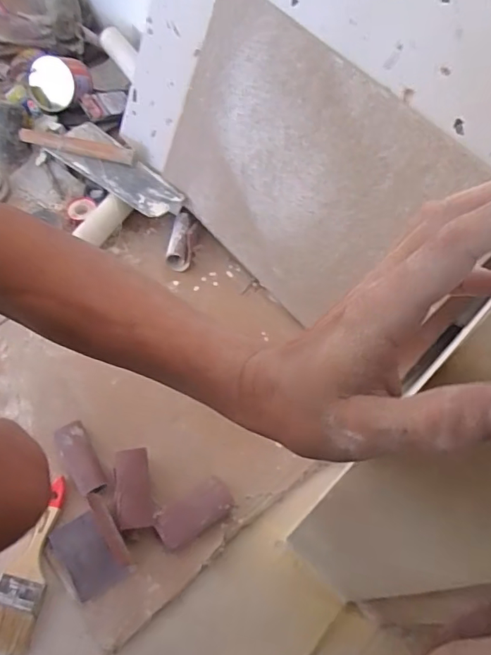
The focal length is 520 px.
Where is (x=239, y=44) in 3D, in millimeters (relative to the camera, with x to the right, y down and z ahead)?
(-9, -384, 689)

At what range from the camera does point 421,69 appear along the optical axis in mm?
572

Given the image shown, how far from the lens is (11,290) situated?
28.9cm

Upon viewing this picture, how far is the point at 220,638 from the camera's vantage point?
0.650 metres

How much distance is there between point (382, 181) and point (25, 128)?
670 millimetres

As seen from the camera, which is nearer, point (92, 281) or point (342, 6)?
point (92, 281)

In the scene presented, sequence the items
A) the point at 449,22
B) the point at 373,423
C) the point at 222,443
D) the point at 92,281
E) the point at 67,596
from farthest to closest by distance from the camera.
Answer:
the point at 222,443 > the point at 67,596 > the point at 449,22 > the point at 92,281 > the point at 373,423

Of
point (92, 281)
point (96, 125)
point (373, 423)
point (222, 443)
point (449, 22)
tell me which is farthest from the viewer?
point (96, 125)

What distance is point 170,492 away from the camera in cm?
71.9

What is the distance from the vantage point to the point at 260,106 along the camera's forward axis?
0.705 meters

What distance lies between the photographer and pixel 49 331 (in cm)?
31.0

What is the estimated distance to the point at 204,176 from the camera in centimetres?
83.1

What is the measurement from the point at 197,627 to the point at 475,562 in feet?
1.504

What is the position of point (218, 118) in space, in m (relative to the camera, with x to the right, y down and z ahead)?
(-0.042, -0.316, 0.769)

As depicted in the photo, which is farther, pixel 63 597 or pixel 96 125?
pixel 96 125

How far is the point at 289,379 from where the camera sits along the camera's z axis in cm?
22.8

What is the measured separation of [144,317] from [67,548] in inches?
20.52

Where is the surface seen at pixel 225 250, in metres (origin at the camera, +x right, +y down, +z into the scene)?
(-0.035, -0.132, 0.883)

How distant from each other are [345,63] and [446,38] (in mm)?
113

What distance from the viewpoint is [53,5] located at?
1.089 m

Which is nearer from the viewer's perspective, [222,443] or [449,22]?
[449,22]

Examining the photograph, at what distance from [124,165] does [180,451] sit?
1.675 feet

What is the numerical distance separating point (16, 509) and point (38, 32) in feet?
3.406
